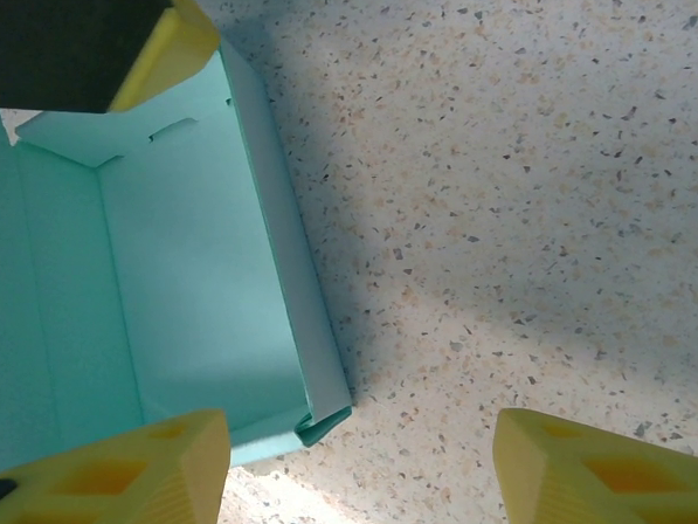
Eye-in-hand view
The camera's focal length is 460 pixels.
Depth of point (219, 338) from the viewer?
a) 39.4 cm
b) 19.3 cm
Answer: b)
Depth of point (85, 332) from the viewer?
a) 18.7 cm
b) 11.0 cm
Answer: a)
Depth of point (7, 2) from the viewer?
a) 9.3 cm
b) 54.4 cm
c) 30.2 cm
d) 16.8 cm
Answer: a)
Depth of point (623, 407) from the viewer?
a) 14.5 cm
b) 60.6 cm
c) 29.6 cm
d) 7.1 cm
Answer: a)
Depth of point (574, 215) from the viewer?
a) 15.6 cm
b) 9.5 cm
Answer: a)
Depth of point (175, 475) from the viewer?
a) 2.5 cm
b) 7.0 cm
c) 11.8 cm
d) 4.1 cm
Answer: b)
